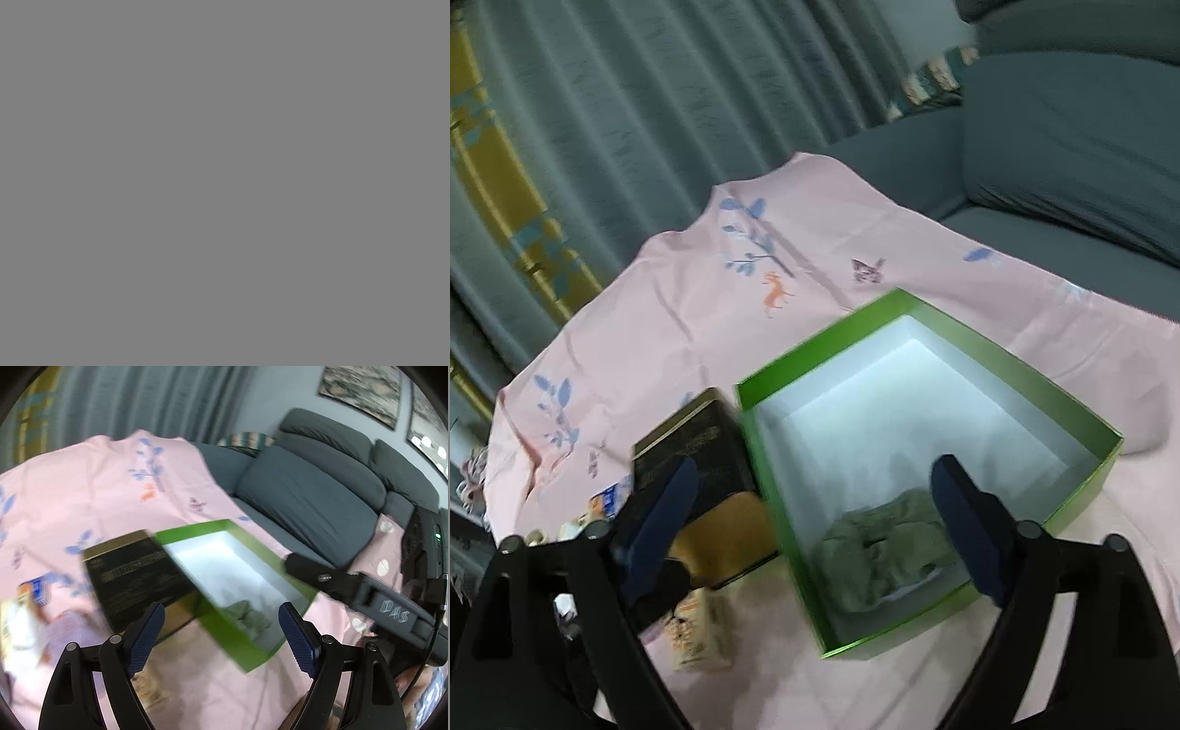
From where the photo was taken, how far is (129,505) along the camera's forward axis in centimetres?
44.8

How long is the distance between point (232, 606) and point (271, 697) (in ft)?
0.55

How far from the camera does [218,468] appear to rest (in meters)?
0.74

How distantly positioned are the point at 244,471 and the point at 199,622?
0.82 metres

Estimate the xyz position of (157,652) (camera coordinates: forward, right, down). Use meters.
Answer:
(0.210, -0.093, 0.136)

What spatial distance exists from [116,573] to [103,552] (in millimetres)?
47

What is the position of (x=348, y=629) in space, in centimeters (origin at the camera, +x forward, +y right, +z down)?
(36.3, 36.0, 20.2)

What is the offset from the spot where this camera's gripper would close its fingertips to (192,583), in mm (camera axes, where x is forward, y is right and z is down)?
(80, -37, -3)

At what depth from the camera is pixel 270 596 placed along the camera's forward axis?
358 mm

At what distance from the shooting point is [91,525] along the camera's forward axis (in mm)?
355

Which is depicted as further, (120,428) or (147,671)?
(120,428)

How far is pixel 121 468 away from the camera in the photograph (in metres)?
0.44

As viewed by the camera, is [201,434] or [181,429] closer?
[181,429]

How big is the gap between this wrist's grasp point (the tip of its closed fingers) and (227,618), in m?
0.08

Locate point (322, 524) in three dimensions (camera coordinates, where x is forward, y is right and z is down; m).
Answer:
(0.609, 0.407, -0.136)

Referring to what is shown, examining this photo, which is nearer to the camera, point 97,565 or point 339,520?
point 97,565

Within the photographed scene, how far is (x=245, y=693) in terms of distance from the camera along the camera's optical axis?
19.0cm

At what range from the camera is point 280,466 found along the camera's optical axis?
0.71 meters

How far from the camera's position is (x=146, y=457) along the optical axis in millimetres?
470

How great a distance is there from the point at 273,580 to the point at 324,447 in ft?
2.67

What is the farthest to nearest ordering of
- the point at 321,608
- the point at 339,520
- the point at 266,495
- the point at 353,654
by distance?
the point at 266,495 > the point at 339,520 > the point at 321,608 > the point at 353,654

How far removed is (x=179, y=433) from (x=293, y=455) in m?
0.73

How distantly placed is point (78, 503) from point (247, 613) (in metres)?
0.54

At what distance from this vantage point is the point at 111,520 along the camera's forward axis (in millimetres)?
388

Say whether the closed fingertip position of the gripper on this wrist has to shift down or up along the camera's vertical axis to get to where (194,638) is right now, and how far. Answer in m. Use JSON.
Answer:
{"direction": "down", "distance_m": 0.089}

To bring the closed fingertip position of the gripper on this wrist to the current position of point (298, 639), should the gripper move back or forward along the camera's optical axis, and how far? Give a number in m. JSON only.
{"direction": "back", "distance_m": 0.051}

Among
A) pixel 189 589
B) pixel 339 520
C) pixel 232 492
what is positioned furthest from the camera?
pixel 232 492
